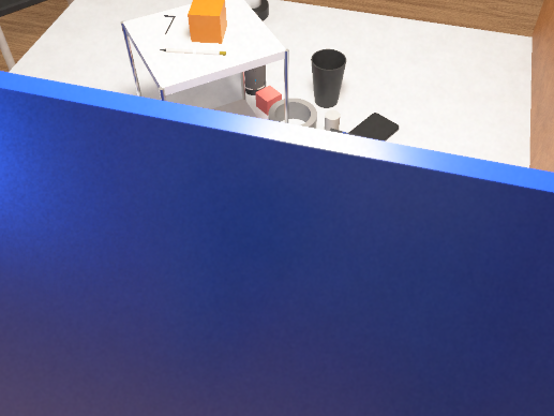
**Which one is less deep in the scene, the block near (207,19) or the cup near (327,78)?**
The block.

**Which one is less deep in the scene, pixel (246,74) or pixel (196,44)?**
Pixel (196,44).

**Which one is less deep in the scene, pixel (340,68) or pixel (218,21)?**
Pixel (218,21).

